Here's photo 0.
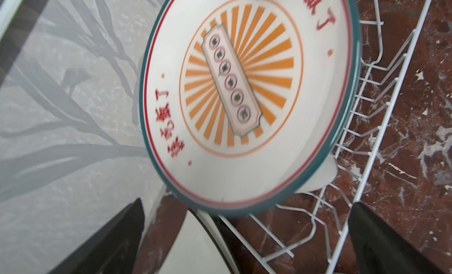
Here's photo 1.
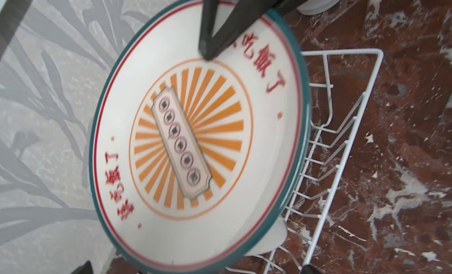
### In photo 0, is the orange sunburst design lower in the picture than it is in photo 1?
no

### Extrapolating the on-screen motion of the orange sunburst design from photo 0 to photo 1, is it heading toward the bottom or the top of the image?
the bottom

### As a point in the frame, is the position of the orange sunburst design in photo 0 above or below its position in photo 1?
above

